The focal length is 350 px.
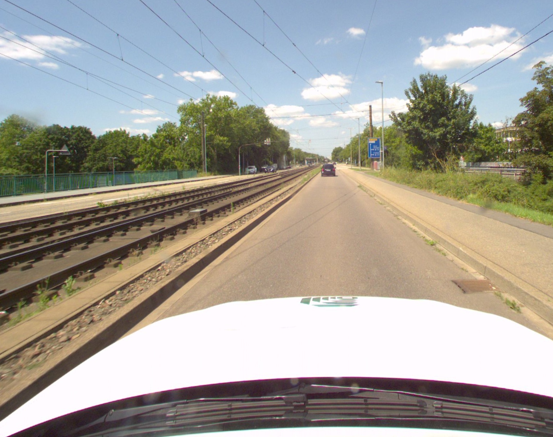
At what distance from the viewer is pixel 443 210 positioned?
9368 mm

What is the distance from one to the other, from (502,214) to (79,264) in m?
8.78

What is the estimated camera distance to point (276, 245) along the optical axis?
6.93 meters

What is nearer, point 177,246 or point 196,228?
point 177,246

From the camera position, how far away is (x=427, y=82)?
1771 centimetres

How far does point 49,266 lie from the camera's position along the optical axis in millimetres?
6380

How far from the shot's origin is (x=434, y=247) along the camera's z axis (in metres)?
6.16

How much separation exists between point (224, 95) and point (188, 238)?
6464 cm

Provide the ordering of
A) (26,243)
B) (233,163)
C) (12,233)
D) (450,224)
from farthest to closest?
(233,163), (12,233), (26,243), (450,224)

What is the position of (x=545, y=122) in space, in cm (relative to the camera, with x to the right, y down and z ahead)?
(2022, -695, 2326)

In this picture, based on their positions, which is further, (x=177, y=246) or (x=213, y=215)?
(x=213, y=215)

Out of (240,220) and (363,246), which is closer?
(363,246)

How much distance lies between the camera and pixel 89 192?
27.5 m

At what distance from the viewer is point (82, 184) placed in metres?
31.2

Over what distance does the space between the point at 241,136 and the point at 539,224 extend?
7315 cm

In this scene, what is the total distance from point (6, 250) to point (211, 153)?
59839 millimetres

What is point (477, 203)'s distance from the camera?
389 inches

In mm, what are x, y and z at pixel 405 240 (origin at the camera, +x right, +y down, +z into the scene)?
(2623, 441, 6971)

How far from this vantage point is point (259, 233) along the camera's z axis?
814 cm

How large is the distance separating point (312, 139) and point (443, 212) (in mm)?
52305

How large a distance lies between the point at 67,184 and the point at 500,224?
3084 centimetres

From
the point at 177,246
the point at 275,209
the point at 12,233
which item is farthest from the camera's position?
the point at 275,209

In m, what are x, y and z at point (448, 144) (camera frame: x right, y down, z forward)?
(9.34, -3.88, 17.61)
